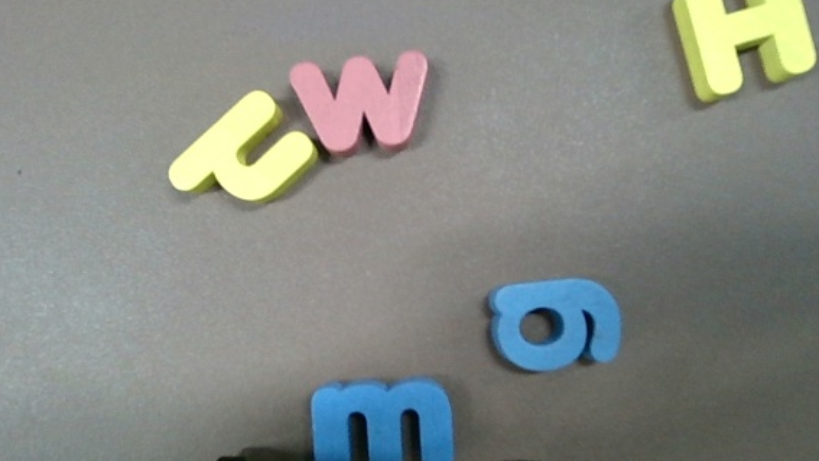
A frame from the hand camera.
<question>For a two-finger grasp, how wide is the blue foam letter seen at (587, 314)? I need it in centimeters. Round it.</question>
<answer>2 centimeters</answer>
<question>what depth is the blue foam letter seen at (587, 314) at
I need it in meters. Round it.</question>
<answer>0.15 meters</answer>
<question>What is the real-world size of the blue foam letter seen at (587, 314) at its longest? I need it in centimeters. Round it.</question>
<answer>3 centimeters</answer>
